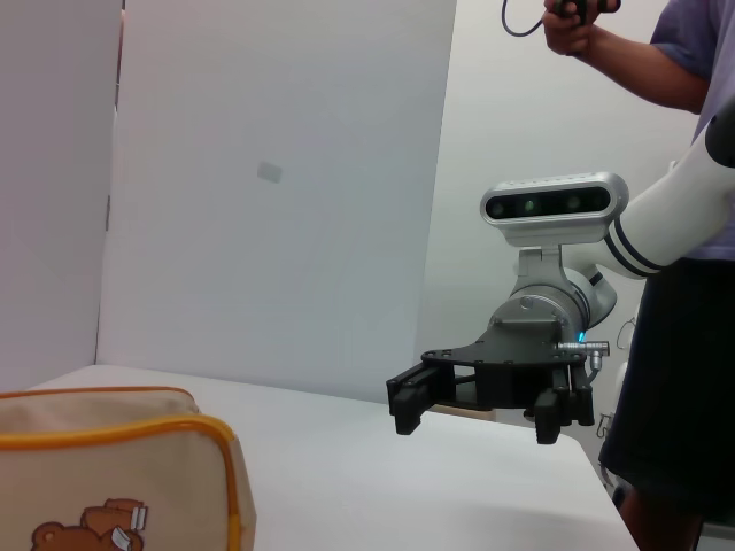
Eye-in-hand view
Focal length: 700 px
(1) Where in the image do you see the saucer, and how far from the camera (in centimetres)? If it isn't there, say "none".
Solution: none
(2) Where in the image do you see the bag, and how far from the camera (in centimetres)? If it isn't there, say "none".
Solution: (105,483), 30.2 cm
